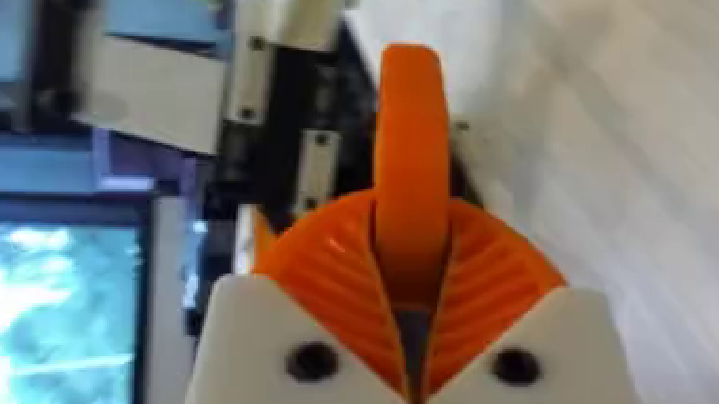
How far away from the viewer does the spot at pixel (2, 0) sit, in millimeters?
It's 3052 millimeters away.
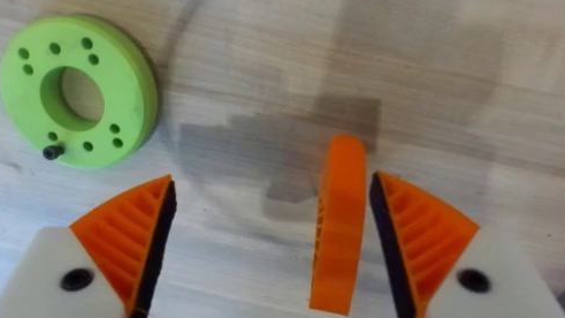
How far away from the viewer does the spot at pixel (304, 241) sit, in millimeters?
It's 285 millimeters away.
